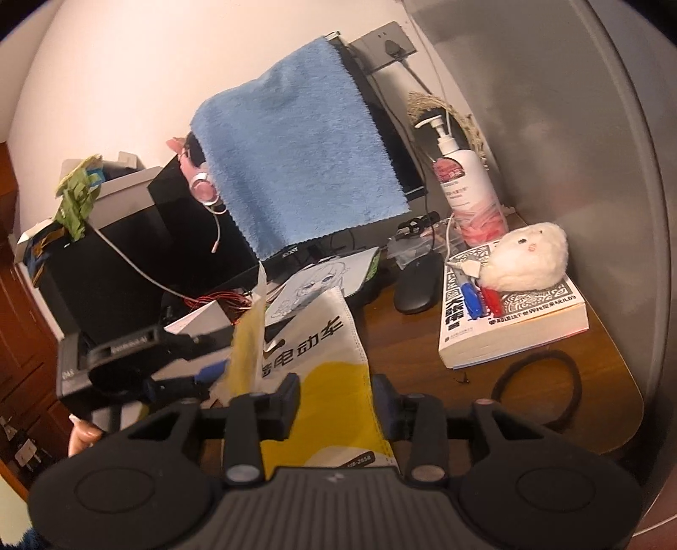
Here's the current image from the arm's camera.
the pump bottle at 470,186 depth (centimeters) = 36.2
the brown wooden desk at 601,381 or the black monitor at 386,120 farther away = black monitor
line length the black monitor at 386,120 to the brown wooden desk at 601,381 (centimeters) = 49.3
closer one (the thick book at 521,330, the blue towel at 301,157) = thick book
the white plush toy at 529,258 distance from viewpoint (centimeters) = 20.4
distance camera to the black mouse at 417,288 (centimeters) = 36.3
